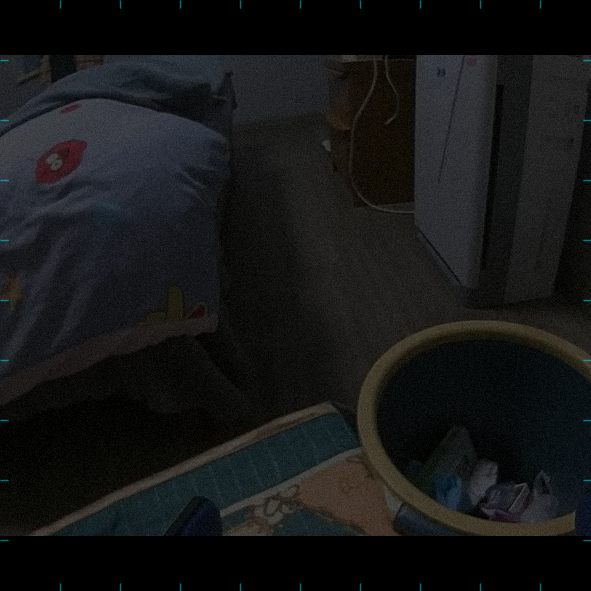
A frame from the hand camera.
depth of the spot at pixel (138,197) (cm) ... 45
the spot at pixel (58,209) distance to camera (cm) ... 46
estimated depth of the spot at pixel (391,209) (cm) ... 143
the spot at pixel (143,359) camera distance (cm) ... 56
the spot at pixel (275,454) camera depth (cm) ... 38
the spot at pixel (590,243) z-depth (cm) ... 82
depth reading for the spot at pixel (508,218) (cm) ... 80
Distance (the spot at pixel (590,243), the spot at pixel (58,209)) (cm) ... 98
